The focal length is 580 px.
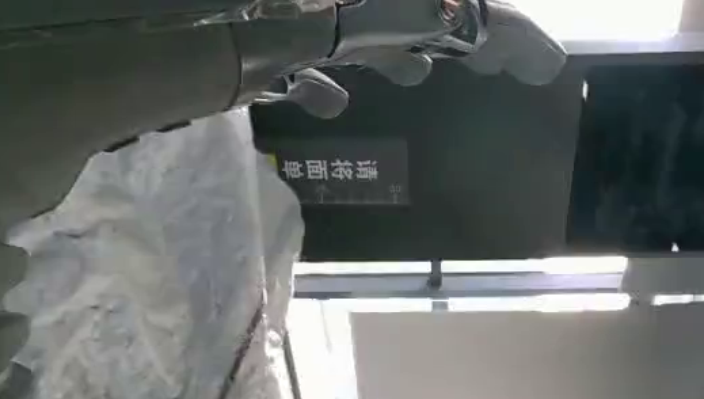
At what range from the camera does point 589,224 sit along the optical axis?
1.261 feet

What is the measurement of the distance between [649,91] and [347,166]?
195mm

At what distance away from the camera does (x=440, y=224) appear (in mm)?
400

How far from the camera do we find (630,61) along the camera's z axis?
1.083ft

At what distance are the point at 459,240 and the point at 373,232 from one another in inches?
2.38

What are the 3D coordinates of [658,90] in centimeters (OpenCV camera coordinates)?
(18.6, -6.7, 33.5)

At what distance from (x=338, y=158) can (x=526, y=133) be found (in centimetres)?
12.3

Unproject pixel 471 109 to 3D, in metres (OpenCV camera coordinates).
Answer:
(0.075, -0.056, 0.358)

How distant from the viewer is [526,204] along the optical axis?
1.260 ft

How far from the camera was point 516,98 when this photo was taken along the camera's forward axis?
1.152 feet

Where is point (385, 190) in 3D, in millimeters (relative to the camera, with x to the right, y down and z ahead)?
(24, -6, 393)

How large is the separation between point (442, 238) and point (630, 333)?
2118 millimetres

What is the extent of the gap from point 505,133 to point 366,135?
0.290 ft

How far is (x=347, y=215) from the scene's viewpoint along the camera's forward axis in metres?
0.406

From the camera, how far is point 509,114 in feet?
1.171

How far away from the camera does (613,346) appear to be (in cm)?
220.5

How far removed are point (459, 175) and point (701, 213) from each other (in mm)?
168

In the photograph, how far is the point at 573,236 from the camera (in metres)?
0.391
